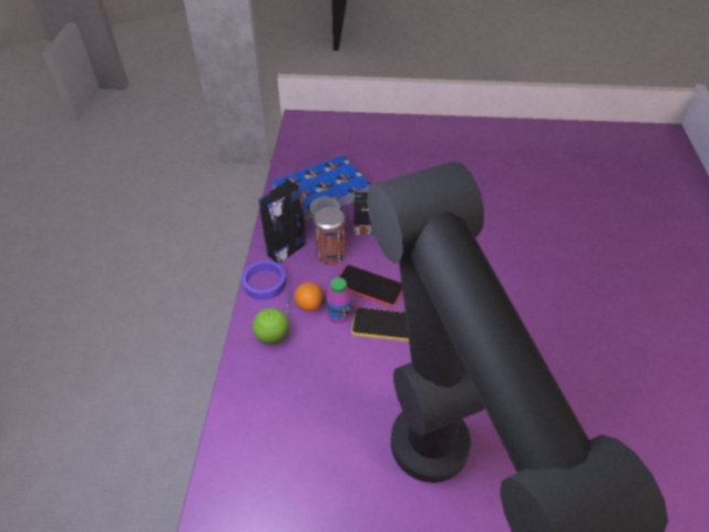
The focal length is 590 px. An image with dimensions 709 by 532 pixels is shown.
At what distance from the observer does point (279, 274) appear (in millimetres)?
1281

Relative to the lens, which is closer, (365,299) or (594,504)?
(594,504)

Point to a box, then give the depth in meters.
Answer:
(283,221), 1.235 meters

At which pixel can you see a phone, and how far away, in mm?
[371, 285], 1258 mm

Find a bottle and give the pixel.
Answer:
(339, 302)

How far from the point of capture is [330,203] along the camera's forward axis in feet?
4.42

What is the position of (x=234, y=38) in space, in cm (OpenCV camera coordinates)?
(-46.7, -88.3, 227.6)

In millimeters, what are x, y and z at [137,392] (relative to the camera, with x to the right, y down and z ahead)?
(-714, 418, 1931)

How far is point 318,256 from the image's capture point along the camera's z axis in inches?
51.18

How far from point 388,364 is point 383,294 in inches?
6.59

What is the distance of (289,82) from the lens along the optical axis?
1651 millimetres

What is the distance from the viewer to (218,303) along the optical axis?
2.18 m

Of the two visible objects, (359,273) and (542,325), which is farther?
(359,273)

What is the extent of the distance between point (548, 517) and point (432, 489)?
19.02 inches

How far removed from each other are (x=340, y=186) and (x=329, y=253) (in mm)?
234

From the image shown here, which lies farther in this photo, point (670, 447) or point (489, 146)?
point (489, 146)

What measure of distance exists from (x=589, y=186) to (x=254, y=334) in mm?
924

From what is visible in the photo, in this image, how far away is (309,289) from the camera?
118.7cm

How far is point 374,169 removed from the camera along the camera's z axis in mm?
1533

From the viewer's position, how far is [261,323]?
1.12m
